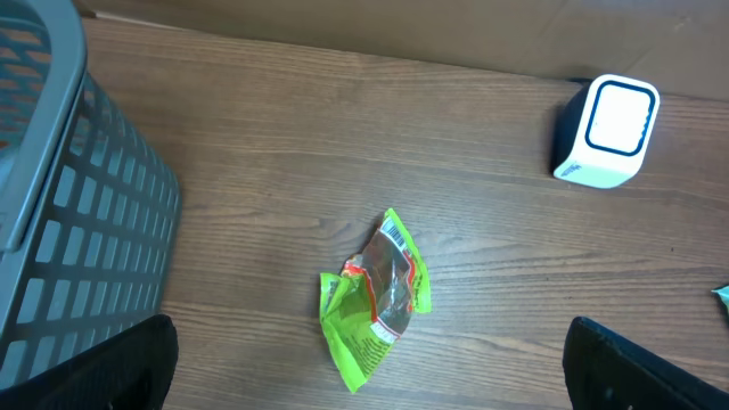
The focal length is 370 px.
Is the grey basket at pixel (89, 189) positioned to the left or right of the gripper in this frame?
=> left
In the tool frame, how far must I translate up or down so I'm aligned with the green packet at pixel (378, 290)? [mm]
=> 190 mm down
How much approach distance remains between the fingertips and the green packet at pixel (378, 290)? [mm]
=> about 253 mm
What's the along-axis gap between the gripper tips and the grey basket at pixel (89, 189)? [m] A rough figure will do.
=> about 0.18 m
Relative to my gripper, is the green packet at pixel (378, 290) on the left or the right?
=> right
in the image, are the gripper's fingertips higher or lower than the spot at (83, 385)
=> higher
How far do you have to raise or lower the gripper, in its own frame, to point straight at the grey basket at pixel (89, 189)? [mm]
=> 37 mm down
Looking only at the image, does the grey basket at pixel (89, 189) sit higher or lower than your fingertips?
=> higher
